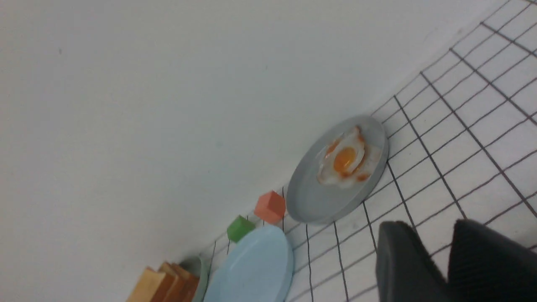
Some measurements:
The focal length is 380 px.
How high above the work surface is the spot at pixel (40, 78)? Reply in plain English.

The spot at pixel (40, 78) is 398 millimeters above the work surface.

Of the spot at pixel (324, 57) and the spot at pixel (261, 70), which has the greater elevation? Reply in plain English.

The one that's higher is the spot at pixel (261, 70).

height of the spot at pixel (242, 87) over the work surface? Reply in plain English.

Measured up from the work surface, the spot at pixel (242, 87) is at 173 millimeters.

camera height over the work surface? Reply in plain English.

The camera is 289 millimeters above the work surface.

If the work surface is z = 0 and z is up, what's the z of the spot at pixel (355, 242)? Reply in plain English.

Relative to the work surface, the height of the spot at pixel (355, 242) is 0 millimeters.

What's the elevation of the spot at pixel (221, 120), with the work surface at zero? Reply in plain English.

Relative to the work surface, the height of the spot at pixel (221, 120) is 160 millimeters.

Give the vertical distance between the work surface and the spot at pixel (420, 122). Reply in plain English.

Measured up from the work surface, the spot at pixel (420, 122) is at 0 millimeters.

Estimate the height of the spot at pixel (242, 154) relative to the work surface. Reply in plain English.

Relative to the work surface, the height of the spot at pixel (242, 154) is 94 millimeters.

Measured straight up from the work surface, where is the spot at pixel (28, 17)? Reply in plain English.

Relative to the work surface, the height of the spot at pixel (28, 17) is 449 millimeters.

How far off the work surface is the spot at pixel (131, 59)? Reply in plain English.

Measured up from the work surface, the spot at pixel (131, 59) is at 316 millimeters.

